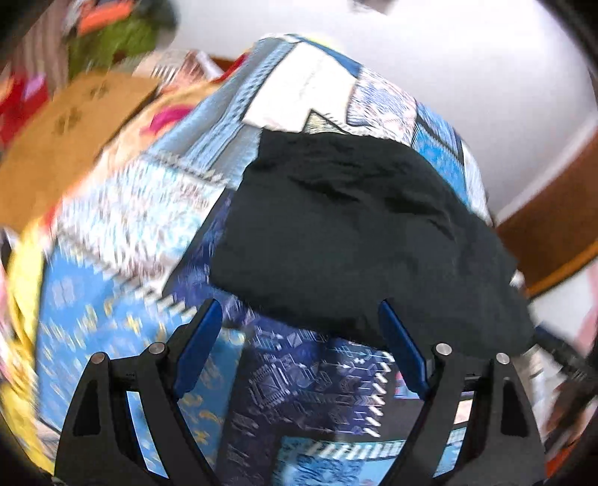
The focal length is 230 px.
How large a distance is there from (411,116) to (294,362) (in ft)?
1.840

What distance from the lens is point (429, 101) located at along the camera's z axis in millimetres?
1044

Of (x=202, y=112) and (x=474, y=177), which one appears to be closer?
(x=202, y=112)

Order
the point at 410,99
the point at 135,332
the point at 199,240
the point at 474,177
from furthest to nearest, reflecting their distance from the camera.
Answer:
the point at 474,177, the point at 410,99, the point at 199,240, the point at 135,332

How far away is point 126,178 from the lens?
177 millimetres

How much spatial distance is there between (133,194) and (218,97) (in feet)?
0.755

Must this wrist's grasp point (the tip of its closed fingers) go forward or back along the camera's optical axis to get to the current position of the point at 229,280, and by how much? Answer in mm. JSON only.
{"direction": "forward", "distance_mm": 31}

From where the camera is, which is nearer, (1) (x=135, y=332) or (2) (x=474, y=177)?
(1) (x=135, y=332)

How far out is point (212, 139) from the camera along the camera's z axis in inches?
10.46

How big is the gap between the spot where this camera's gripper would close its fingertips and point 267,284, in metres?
0.041

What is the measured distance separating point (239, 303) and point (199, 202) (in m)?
0.103

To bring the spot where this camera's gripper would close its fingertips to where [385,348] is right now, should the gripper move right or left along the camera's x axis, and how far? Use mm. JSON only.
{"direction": "right", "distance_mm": 68}

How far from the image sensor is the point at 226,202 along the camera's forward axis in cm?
21.8

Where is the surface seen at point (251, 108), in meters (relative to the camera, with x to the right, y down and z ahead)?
(-0.074, -0.201, 0.303)

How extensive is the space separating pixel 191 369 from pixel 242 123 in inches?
12.67

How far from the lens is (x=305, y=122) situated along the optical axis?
0.330 meters

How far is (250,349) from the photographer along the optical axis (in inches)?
6.14

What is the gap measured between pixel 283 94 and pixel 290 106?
0.087ft

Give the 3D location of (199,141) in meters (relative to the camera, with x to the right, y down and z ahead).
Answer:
(-0.129, -0.128, 0.256)

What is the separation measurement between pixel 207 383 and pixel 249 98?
36.8 cm

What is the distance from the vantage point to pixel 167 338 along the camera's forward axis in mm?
133

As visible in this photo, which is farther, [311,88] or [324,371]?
[311,88]

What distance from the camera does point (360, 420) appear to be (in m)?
0.131

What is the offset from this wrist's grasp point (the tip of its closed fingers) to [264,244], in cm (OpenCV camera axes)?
(-2.7, -3.2, 4.6)

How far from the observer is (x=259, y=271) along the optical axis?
16.8 centimetres

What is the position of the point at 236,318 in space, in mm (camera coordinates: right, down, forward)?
(-48, 59, 164)

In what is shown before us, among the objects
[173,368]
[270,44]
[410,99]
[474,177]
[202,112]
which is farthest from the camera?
[474,177]
